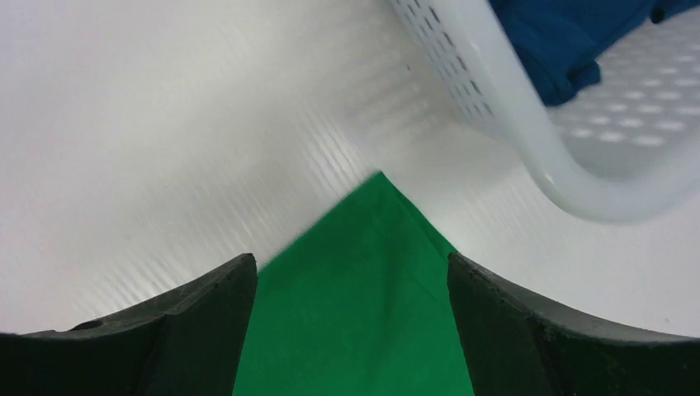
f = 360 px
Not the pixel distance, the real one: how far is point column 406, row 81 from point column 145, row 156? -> 5.7 inches
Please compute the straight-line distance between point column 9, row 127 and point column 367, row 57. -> 7.0 inches
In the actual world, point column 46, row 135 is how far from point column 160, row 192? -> 2.2 inches
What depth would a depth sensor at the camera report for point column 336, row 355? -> 8.1 inches
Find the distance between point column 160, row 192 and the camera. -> 7.1 inches
